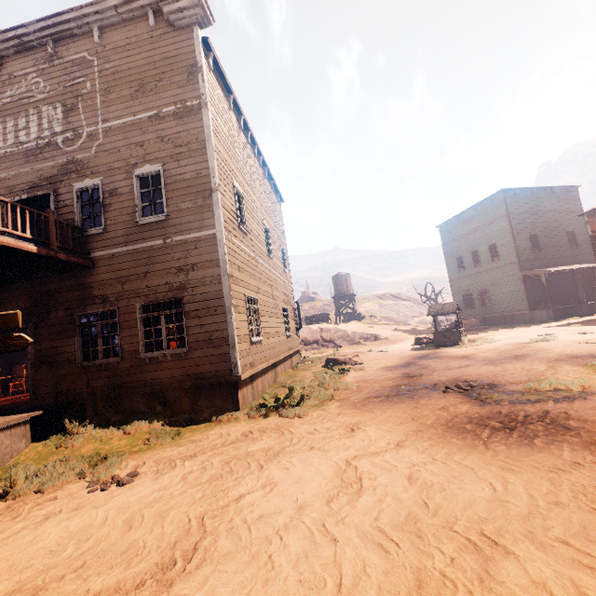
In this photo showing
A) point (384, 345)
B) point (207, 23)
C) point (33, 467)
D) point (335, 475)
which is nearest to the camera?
point (335, 475)

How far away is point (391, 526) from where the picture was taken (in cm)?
281

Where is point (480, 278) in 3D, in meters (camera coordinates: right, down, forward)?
(17.04, -1.78, 27.75)

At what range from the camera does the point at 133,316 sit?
333 inches

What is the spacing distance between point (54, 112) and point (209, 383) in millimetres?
9975

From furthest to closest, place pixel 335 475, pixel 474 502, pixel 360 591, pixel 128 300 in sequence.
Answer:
pixel 128 300, pixel 335 475, pixel 474 502, pixel 360 591

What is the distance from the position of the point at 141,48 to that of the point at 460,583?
13.5 metres

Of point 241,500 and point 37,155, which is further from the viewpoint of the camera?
point 37,155

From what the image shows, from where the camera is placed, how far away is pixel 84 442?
640cm

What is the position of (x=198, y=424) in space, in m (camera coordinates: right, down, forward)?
(-2.51, 3.19, 7.53)

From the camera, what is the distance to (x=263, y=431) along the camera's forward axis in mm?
6191

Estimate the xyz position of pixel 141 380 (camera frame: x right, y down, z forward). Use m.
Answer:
(-4.34, 2.28, 8.24)

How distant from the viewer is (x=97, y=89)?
9359 millimetres

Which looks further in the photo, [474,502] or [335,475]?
[335,475]

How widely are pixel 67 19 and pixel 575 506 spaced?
16.0 metres

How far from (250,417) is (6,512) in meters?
4.26

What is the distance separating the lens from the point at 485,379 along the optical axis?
7871mm

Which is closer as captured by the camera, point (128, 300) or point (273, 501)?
point (273, 501)

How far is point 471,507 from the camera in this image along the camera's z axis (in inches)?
113

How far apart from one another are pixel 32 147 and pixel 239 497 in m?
12.1

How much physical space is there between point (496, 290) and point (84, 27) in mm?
30589

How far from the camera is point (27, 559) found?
3080 mm

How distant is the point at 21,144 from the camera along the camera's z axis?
9.59 m
